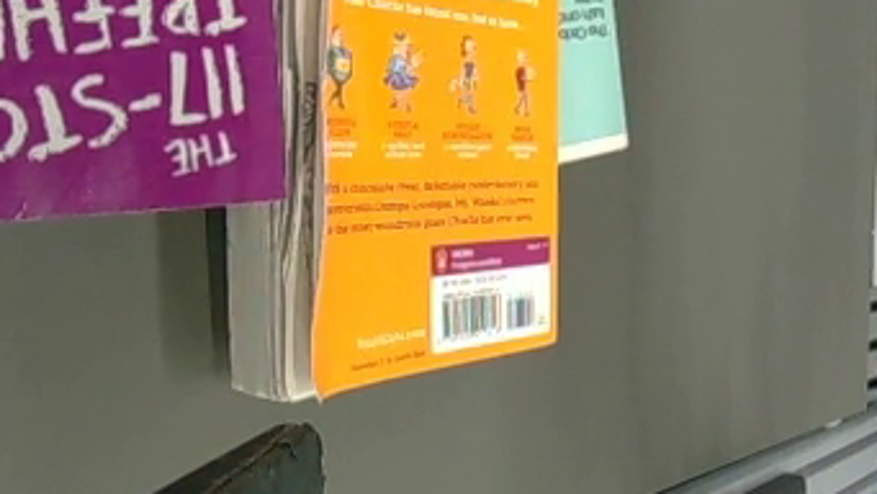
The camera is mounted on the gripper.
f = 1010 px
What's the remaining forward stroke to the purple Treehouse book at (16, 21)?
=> 10.3 centimetres
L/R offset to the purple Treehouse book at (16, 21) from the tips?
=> left by 12.5 centimetres
